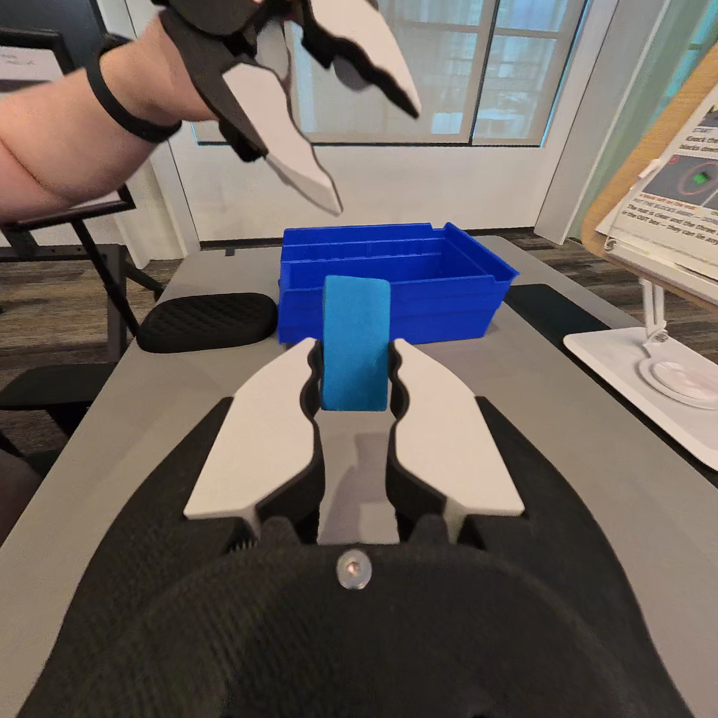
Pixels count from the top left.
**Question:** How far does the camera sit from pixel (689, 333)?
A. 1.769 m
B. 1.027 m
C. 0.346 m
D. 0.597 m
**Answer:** A.

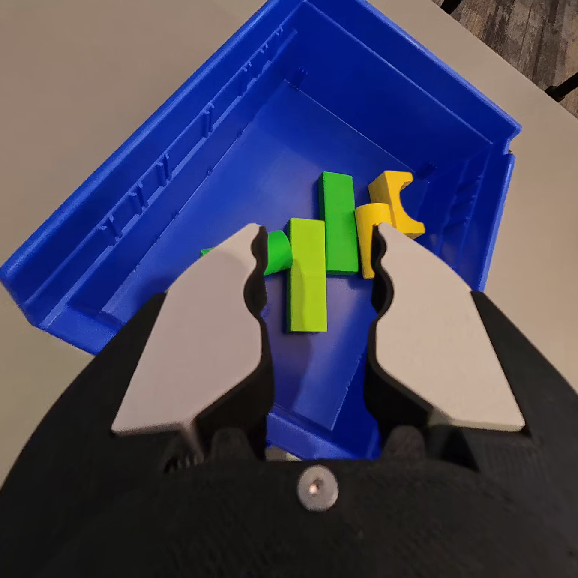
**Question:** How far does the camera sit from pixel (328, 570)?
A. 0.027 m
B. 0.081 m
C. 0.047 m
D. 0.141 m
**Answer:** C.

